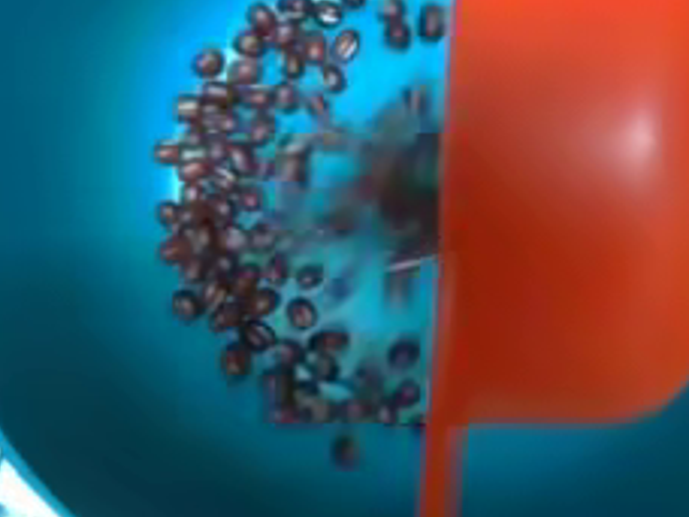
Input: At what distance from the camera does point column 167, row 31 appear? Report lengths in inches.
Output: 8.9 in from the camera.
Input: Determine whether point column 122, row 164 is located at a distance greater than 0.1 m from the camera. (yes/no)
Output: yes
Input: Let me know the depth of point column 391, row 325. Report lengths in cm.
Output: Somewhere near 22.7 cm.
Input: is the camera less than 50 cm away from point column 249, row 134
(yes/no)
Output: yes
